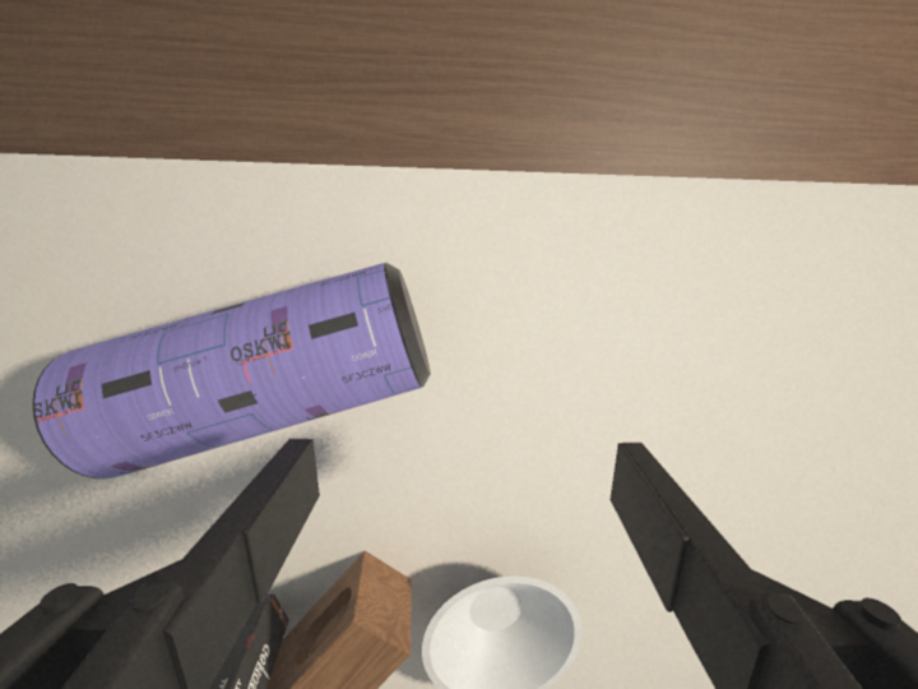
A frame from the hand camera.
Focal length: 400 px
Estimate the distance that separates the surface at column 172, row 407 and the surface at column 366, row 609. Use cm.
13 centimetres

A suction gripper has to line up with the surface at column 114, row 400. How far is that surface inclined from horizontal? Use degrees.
16 deg

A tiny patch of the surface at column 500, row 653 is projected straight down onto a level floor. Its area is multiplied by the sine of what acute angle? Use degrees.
49 deg

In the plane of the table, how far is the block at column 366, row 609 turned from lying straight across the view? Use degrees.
48 deg

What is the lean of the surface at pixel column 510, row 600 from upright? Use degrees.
89 deg

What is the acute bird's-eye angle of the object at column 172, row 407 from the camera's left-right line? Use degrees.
15 deg

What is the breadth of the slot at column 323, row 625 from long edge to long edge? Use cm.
2 centimetres

